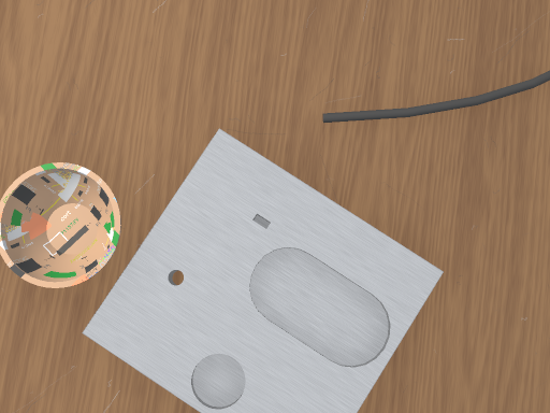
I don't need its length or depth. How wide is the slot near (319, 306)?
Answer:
2 in.
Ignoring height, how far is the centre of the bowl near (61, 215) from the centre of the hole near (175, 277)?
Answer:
3 in.
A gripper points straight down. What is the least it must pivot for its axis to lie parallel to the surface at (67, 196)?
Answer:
44°.
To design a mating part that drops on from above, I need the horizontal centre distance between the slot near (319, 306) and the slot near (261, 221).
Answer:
3 in.
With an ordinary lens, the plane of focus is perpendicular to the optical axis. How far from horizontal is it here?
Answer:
7°.
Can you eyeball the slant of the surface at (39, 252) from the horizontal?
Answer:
49°.
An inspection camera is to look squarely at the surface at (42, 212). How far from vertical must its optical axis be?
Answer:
46°.
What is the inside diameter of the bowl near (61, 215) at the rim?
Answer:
3 in.
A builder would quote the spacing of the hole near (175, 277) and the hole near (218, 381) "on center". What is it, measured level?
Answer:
3 in.
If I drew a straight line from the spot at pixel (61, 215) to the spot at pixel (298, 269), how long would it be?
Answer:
7 in.
